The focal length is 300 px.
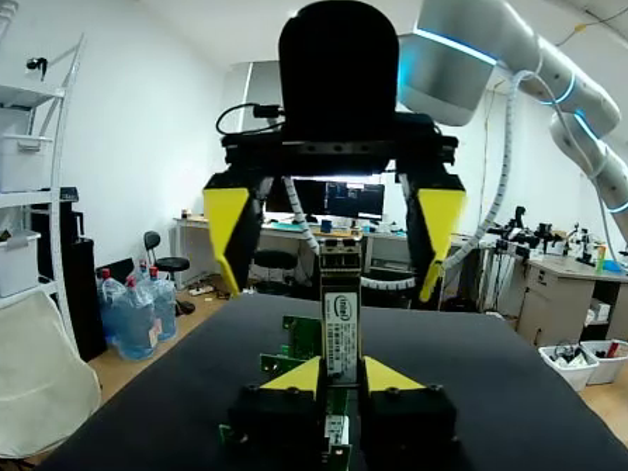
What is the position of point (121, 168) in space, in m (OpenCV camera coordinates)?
(-1.547, -0.547, 1.960)

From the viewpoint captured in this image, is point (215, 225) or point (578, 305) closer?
point (215, 225)

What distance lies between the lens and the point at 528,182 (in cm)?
253.0

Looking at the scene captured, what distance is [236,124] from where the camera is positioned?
10.720ft

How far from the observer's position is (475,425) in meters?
0.28

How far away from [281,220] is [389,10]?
2198 millimetres

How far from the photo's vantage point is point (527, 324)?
162.5 centimetres

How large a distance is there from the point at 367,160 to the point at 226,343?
0.43 metres

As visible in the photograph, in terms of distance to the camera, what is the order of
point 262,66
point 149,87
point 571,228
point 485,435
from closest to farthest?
point 485,435
point 149,87
point 571,228
point 262,66

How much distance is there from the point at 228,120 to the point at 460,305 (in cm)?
322.4

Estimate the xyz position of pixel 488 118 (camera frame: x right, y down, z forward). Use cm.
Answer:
(186.6, -130.9, 264.5)

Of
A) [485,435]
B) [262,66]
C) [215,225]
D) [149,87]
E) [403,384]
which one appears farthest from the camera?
[262,66]

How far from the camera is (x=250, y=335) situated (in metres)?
0.52

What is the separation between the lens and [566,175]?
2.37 meters

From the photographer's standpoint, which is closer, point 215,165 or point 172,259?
point 172,259

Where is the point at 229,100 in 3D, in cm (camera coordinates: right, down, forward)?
(-105.4, -164.5, 325.4)

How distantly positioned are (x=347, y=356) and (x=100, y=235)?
237.5 centimetres

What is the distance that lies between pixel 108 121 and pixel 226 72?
6.267ft

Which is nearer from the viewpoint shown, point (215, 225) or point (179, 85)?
point (215, 225)

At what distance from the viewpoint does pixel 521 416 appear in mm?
270

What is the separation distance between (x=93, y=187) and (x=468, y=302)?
10.591 feet

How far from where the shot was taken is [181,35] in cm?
219.4

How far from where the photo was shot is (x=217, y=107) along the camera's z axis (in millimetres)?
3156
